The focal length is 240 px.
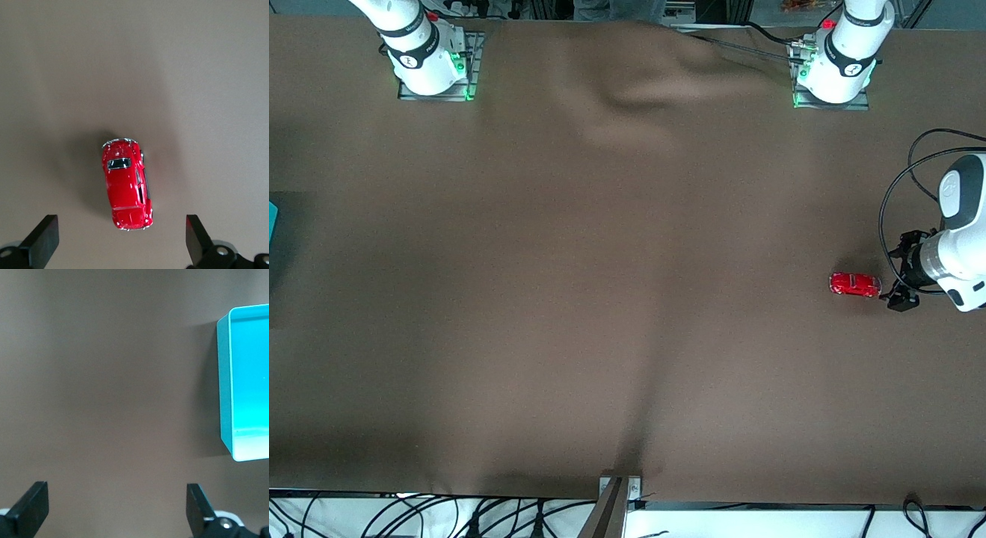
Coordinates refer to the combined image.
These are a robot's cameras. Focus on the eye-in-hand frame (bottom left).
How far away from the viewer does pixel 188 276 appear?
528mm

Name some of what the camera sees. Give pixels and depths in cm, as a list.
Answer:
- box (225, 385): 52.5 cm

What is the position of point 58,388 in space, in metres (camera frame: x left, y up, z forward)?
(0.188, 0.036, 0.581)

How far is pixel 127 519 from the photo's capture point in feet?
2.176

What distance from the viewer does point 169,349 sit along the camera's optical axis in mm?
562

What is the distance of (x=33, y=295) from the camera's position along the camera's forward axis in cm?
53.6

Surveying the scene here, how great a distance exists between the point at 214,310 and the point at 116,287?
0.232m

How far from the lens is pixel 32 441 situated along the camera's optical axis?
61.1 centimetres

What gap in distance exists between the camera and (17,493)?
645 mm

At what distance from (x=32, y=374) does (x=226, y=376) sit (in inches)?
17.83

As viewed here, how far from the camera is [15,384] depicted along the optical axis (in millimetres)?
580

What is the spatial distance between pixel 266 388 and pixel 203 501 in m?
0.548

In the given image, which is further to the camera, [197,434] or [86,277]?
[197,434]

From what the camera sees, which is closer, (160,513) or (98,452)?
(98,452)

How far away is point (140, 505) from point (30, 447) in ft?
1.094

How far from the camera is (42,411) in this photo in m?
0.594

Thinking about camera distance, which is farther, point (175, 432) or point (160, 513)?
point (160, 513)

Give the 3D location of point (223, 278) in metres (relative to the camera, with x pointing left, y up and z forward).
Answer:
(-0.202, 0.284, 0.529)
